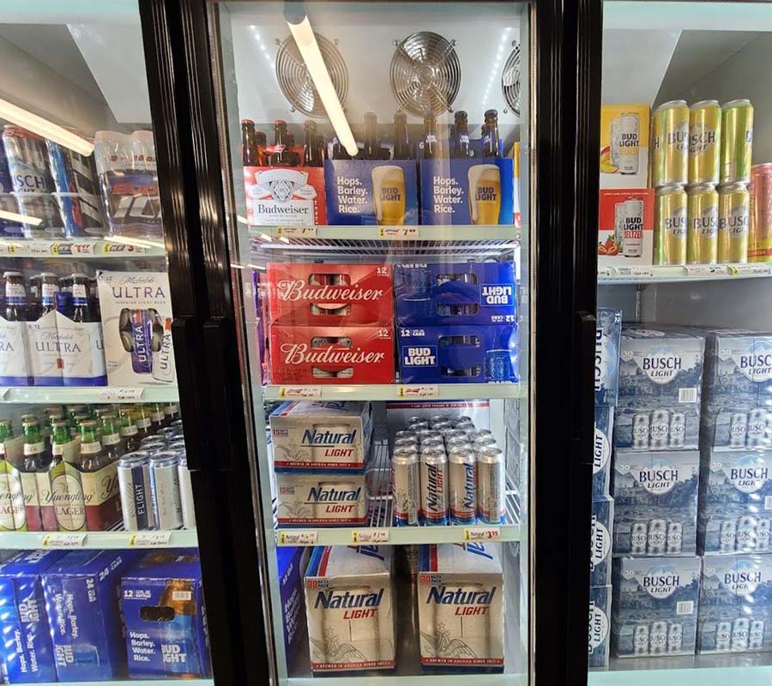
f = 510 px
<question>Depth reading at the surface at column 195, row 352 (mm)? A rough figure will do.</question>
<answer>929 mm.</answer>
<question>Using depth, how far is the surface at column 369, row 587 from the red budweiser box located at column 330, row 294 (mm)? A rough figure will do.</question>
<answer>657 mm.</answer>
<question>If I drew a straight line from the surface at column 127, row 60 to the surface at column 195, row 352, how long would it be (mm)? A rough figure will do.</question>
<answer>690 mm.</answer>
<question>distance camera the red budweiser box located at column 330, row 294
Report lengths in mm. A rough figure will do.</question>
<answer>1084 mm.</answer>
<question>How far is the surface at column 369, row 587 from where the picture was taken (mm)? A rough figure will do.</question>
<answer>1138 mm.</answer>
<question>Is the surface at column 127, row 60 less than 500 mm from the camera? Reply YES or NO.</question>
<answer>NO.</answer>
